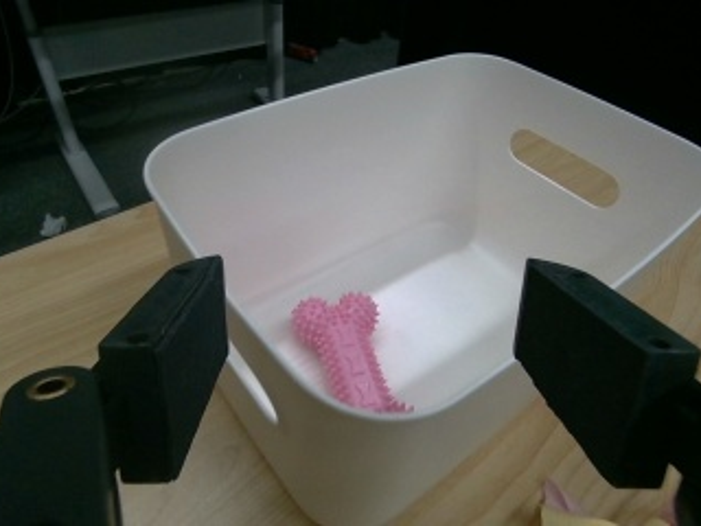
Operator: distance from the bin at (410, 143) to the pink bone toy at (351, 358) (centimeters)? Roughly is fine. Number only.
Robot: 16
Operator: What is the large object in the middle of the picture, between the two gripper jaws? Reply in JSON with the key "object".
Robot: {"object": "white plastic storage bin"}
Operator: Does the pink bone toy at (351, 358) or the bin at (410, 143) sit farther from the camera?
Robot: bin
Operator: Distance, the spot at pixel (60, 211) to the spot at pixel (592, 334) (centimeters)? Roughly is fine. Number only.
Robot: 155
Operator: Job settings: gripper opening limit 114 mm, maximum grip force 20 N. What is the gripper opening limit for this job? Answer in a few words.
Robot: 114 mm
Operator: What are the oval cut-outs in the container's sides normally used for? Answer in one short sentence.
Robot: They are handles for lifting and carrying the container.
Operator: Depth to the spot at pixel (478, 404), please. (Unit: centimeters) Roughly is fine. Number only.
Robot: 17
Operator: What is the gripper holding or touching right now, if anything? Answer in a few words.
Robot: Nothing, it's empty
